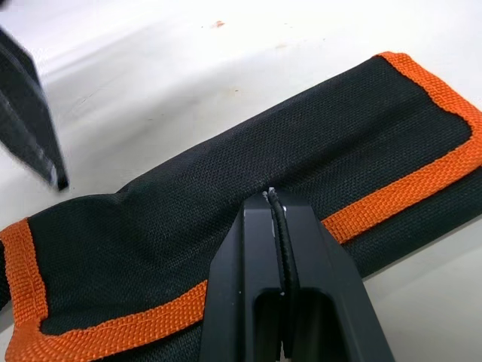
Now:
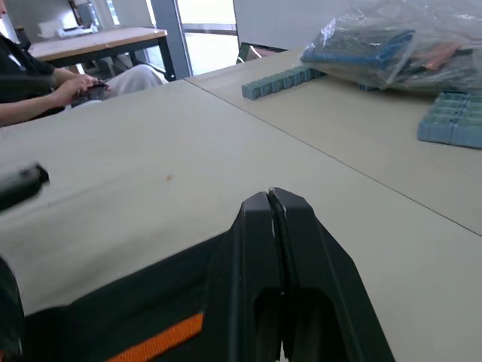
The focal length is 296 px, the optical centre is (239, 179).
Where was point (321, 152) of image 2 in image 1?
out of view
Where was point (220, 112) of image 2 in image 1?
out of view
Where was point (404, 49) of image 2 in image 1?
out of view
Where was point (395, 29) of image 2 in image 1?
out of view
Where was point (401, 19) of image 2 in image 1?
out of view
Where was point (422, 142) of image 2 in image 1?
out of view
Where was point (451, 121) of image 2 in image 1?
out of view
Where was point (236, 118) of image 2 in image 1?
out of view
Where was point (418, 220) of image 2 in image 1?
out of view
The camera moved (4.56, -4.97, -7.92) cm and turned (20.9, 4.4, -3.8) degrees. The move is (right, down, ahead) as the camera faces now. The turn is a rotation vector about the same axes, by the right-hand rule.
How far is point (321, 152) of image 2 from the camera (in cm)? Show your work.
Same point in image 1: out of view, so can't triangulate
Depth: about 32.2 cm
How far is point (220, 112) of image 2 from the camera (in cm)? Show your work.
Same point in image 1: out of view, so can't triangulate
Depth: about 48.1 cm
